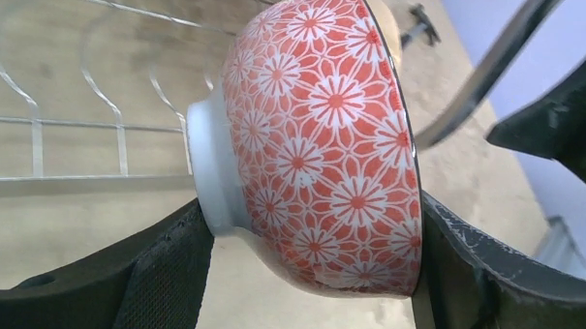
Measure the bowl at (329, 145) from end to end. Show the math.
Real span ~ 8.5 cm
Edges: (275, 4), (328, 294)
Span in pixels = sqrt((328 - 275)**2 + (294 - 4)**2) = 295 px
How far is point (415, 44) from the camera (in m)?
0.61
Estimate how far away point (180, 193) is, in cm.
28.9
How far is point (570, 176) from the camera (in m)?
0.69
